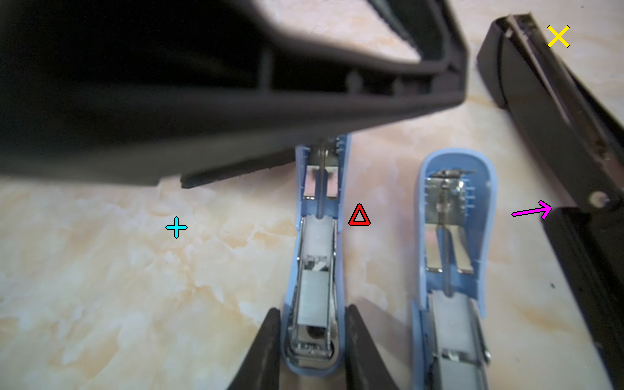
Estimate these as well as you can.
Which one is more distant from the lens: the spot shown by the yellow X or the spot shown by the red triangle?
spot shown by the yellow X
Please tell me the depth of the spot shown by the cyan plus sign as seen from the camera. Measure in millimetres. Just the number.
133
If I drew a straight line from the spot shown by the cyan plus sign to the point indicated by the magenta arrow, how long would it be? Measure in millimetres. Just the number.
206
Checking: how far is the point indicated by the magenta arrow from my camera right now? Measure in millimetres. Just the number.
112
